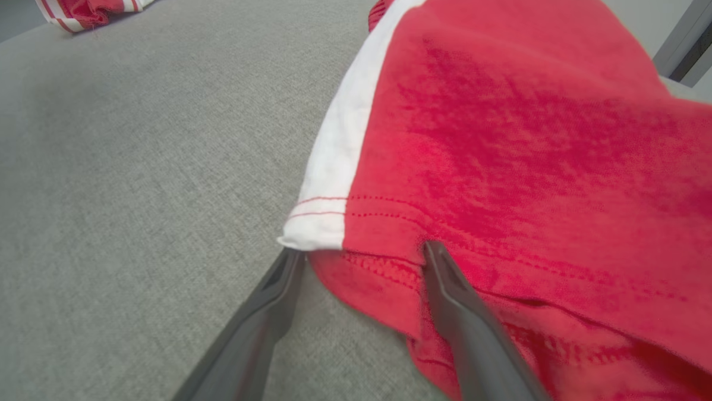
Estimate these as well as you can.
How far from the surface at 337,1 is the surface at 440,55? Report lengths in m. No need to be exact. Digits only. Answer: 0.23
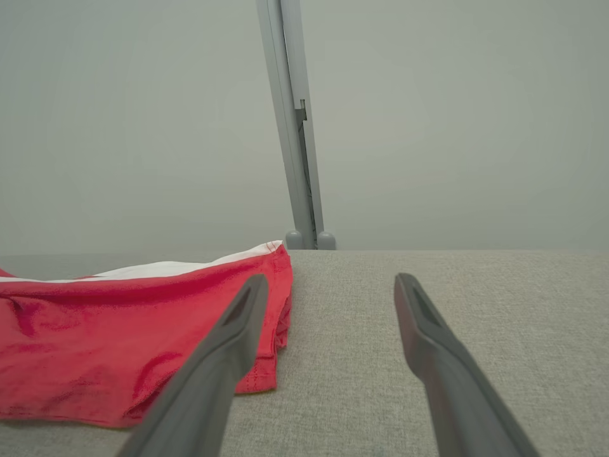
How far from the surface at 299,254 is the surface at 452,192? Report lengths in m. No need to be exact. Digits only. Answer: 0.38
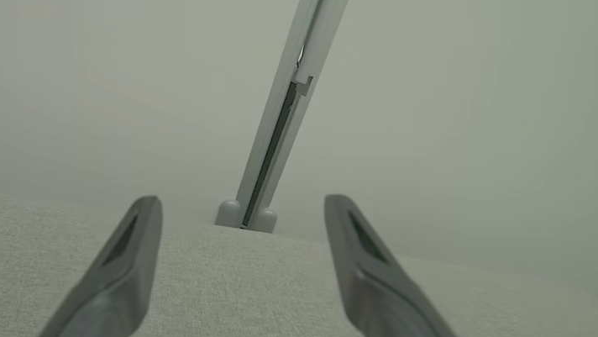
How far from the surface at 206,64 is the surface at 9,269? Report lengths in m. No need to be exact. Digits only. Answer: 0.46
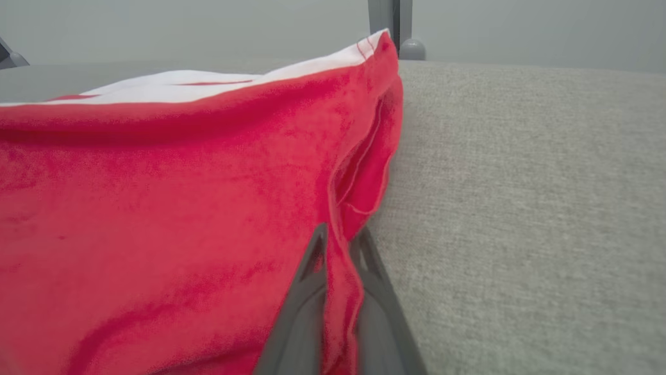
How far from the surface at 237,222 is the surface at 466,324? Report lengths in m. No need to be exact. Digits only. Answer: 0.08
